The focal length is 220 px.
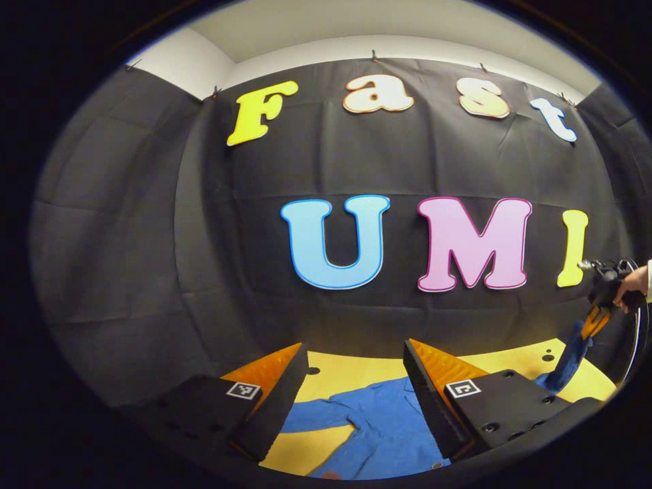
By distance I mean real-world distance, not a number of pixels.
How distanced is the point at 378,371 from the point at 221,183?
0.943m

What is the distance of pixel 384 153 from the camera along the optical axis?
0.557 metres

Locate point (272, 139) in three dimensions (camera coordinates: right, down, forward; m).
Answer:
(-0.195, -0.404, 0.648)

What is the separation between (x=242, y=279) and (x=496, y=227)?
2.849 ft

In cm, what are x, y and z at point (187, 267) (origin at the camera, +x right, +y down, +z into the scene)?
(-51.4, 8.9, 68.1)

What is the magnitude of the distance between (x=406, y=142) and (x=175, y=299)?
0.953 meters

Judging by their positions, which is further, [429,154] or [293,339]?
[293,339]

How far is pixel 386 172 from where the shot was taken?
56.4cm

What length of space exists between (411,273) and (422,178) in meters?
0.313

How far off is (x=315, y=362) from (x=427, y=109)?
102.8 centimetres

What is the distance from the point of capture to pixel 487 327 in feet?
1.738

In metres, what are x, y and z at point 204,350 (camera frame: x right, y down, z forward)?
(-0.486, 0.452, 0.649)

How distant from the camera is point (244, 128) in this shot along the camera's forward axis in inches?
26.41

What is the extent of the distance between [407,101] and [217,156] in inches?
28.31

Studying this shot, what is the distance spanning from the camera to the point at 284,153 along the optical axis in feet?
2.104

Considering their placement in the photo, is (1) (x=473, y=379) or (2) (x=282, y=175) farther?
(2) (x=282, y=175)

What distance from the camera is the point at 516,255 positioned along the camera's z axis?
1.534ft

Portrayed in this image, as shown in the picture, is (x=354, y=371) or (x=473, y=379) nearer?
(x=473, y=379)

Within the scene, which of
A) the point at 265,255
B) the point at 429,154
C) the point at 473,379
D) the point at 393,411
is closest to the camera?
the point at 473,379

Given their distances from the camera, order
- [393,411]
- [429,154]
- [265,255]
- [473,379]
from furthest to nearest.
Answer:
1. [265,255]
2. [429,154]
3. [393,411]
4. [473,379]

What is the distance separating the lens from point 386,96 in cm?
52.1

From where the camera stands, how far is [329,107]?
57.9 cm

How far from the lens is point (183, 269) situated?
66.9cm
